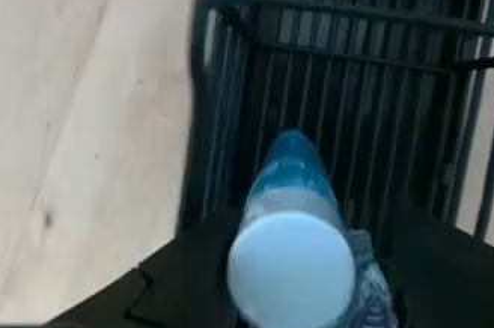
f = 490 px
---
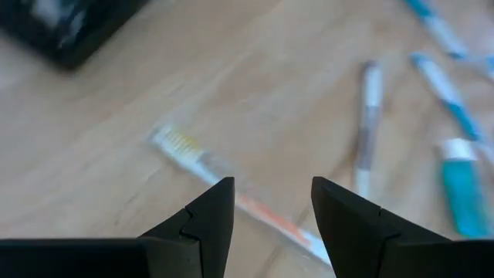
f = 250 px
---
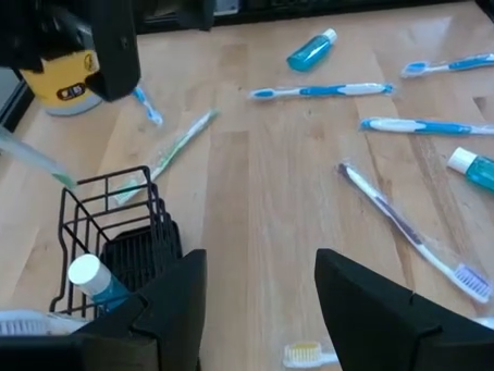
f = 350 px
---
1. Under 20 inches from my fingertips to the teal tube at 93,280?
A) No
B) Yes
B)
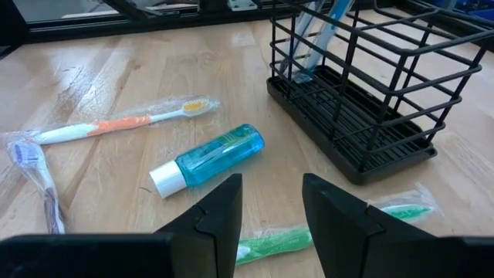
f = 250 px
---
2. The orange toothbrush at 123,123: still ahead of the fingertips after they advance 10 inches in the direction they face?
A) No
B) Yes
A)
